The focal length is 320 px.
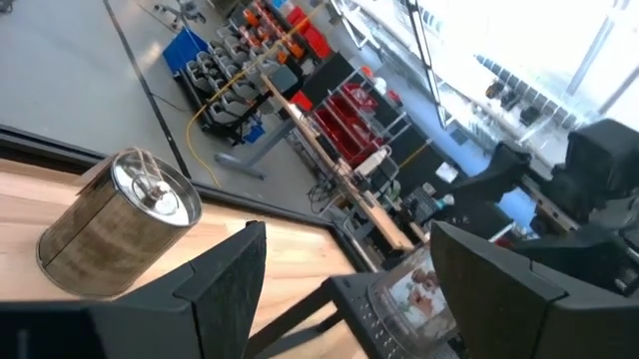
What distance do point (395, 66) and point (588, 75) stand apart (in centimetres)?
240.8

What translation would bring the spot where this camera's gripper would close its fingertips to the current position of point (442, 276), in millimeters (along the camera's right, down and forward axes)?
(26, 9, -13)

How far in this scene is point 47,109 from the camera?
190.4 centimetres

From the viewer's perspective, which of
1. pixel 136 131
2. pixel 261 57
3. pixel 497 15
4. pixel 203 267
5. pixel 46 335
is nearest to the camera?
pixel 46 335

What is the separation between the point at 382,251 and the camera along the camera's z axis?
2.92m

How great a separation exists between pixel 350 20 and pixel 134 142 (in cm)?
402.1

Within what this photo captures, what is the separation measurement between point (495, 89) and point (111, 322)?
16.698ft

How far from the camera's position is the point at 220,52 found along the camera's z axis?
3.70 metres

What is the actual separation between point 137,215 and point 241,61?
3.73m

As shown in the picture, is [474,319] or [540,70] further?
[540,70]

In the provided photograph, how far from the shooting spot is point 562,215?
0.30m

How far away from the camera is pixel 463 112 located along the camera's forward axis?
4.64 meters

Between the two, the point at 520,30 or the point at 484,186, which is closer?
the point at 484,186

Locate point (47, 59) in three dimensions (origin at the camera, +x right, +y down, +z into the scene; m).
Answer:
(-1.908, -0.862, 2.222)

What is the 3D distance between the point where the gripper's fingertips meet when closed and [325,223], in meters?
0.76

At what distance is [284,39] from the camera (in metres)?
3.25

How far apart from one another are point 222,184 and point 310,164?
292.0 cm

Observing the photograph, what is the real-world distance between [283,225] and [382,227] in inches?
76.36

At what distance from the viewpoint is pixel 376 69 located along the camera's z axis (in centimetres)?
509.7

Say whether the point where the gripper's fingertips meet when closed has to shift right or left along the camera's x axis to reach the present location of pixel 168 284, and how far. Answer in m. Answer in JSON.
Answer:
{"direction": "left", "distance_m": 0.041}

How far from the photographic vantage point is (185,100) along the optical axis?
3708mm

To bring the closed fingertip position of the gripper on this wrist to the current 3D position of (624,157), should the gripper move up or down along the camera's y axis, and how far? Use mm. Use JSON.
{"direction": "up", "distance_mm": 40}

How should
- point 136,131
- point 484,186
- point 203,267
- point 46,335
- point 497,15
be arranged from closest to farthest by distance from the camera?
point 46,335, point 203,267, point 484,186, point 136,131, point 497,15

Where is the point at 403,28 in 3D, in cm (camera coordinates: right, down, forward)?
(122.1, -231.1, 479.5)

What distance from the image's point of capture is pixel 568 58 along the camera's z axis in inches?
137.91

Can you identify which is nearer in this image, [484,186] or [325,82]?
[484,186]

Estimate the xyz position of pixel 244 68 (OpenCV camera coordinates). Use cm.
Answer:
(-83.7, -123.6, 346.4)
